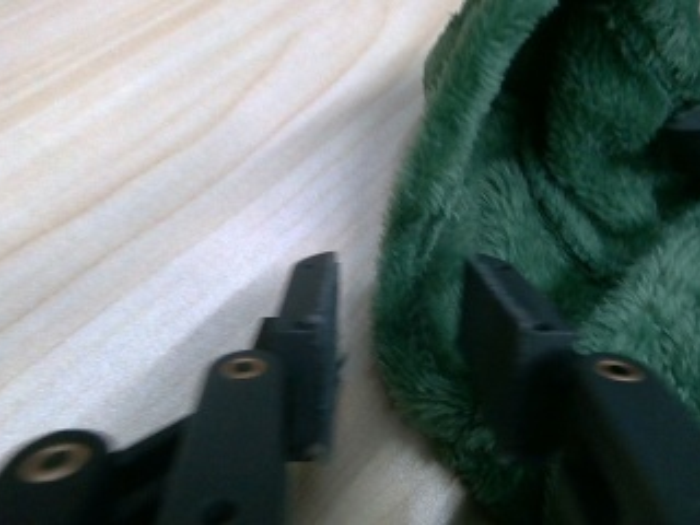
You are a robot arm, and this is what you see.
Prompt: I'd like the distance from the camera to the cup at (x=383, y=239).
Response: I don't see any cup in this image.

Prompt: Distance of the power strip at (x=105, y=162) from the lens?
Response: There isn't a power strip in this view.

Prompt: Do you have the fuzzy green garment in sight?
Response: Yes.

